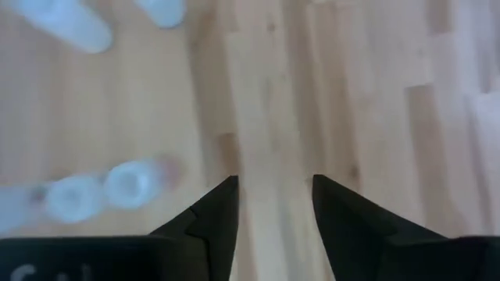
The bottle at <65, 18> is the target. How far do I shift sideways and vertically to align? 14.7 centimetres left, 7.9 centimetres up.
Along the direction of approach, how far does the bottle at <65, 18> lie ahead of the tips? 10.5 centimetres.
